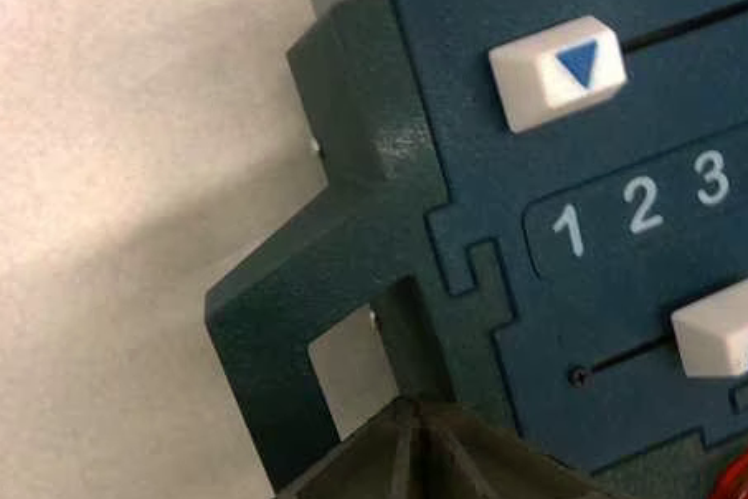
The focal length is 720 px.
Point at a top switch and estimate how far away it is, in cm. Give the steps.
Pixel: (557, 68)
Opposite edges: (499, 93), (620, 50)
Size in the image = sqrt((620 - 499)^2 + (93 - 50)^2) = 128 px
Actual size: about 2.0 cm
Depth = focal length * actual size / size in the image = 720 * 2.0 / 128 = 11.2 cm
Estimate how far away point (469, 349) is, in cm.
13.4
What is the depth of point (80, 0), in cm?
18.5
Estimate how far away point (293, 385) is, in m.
0.129
